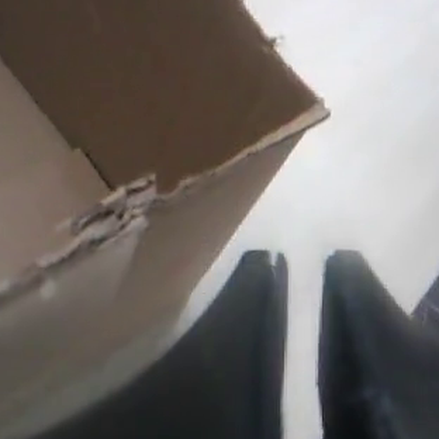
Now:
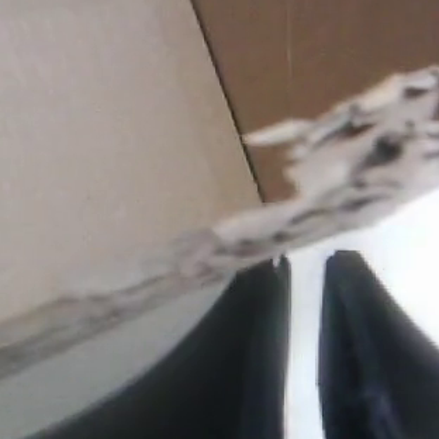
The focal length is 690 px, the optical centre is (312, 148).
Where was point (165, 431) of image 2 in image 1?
on the gripper
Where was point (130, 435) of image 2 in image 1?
on the gripper
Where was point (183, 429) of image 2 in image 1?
on the gripper
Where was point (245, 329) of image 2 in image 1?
on the gripper
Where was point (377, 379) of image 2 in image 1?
on the gripper
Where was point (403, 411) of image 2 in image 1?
on the gripper
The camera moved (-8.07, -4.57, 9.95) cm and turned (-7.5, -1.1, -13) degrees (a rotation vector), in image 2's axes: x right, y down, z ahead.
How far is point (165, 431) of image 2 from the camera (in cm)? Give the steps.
Same point in image 1: it moves with the camera, so can't triangulate
Depth ≈ 6.1 cm
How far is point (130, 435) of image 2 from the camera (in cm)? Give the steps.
Same point in image 1: it moves with the camera, so can't triangulate
Depth ≈ 6.0 cm
